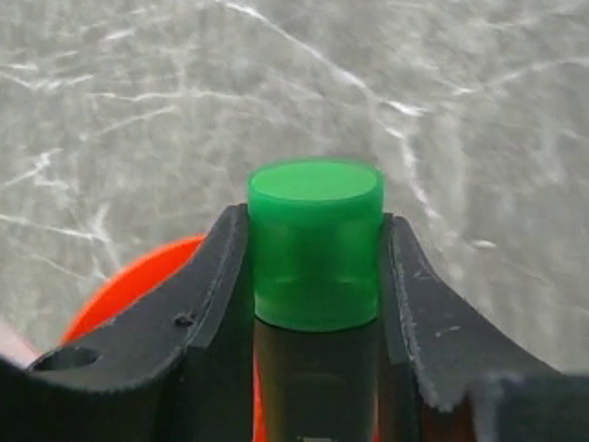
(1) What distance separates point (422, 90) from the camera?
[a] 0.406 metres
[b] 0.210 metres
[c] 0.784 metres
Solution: [a] 0.406 metres
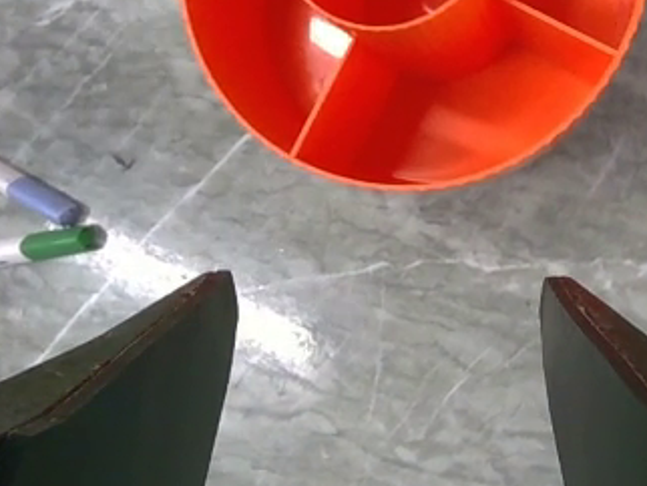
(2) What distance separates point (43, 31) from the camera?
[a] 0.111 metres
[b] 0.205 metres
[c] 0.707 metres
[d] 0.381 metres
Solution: [d] 0.381 metres
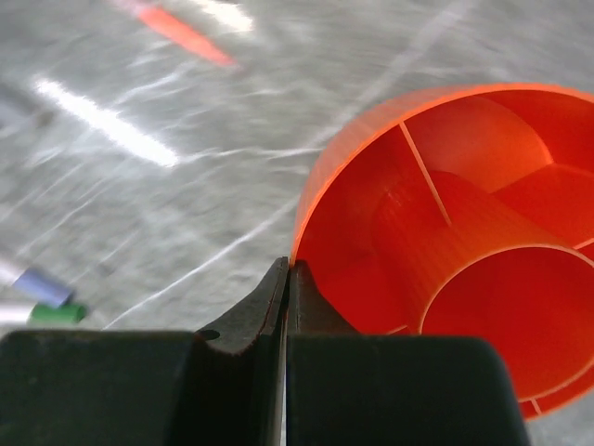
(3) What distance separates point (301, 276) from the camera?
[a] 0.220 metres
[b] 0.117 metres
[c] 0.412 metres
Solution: [b] 0.117 metres
